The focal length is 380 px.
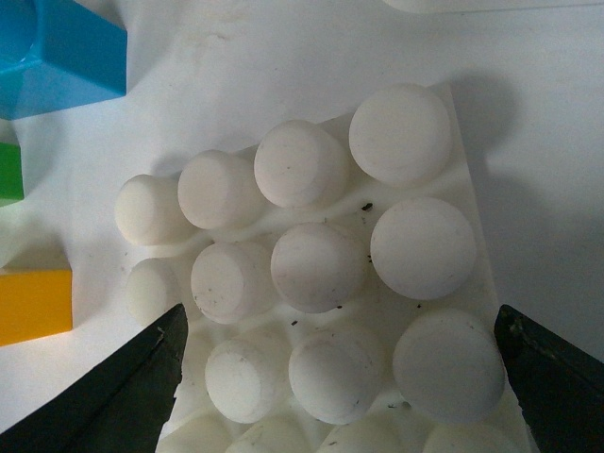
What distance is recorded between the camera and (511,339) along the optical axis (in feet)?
0.298

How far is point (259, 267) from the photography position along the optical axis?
4.70 inches

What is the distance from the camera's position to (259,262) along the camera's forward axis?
120 mm

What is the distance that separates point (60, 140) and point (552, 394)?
0.232 metres

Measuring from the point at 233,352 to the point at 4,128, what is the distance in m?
0.214

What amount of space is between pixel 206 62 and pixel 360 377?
0.134m

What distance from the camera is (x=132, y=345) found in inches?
3.14

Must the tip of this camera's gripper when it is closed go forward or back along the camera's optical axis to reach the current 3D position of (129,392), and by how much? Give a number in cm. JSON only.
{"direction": "back", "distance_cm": 2.8}

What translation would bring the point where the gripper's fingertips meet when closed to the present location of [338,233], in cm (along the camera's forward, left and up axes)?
(0.5, -0.2, 2.2)

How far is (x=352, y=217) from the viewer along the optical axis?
0.117m

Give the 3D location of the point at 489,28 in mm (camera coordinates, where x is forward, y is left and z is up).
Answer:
(110, -55, 60)

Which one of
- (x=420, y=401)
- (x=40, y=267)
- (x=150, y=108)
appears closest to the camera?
(x=420, y=401)

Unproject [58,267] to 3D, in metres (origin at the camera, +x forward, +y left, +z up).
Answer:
(0.200, 0.131, -0.020)

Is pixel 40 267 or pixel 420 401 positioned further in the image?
pixel 40 267

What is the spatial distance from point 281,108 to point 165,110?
0.059 m

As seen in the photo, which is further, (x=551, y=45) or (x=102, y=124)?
(x=102, y=124)

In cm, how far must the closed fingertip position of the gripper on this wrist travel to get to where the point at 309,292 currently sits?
1.0

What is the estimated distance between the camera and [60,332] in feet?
0.621

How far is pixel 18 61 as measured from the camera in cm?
14.8

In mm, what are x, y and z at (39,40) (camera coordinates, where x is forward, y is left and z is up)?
(145, 102, 74)

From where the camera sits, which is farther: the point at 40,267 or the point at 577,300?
the point at 40,267

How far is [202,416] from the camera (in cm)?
13.6

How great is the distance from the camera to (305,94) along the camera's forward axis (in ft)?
0.445

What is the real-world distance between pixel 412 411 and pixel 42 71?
18.7 centimetres

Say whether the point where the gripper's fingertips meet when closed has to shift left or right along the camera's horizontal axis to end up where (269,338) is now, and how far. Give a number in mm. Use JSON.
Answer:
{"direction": "left", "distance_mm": 19}

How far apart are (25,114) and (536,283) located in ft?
0.838

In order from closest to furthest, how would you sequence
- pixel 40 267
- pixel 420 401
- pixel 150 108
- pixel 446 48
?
pixel 420 401, pixel 446 48, pixel 150 108, pixel 40 267
